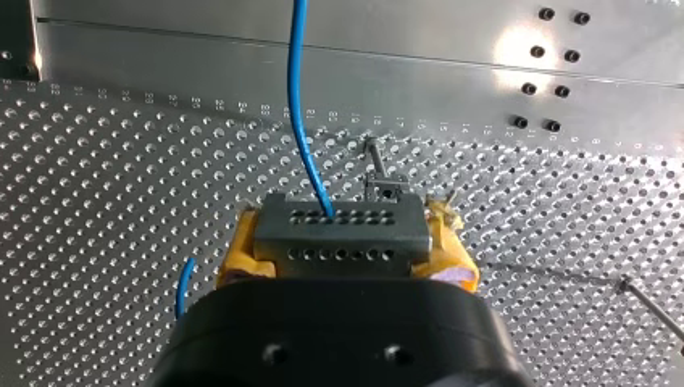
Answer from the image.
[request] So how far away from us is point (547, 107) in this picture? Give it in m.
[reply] 0.452 m
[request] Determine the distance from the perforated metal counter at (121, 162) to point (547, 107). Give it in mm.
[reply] 405 mm
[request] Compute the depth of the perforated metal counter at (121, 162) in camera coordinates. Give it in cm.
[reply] 46.8 cm
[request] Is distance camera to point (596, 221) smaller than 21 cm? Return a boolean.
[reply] false
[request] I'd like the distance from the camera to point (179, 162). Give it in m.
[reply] 0.469 m
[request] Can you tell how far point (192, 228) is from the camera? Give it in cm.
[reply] 49.5 cm
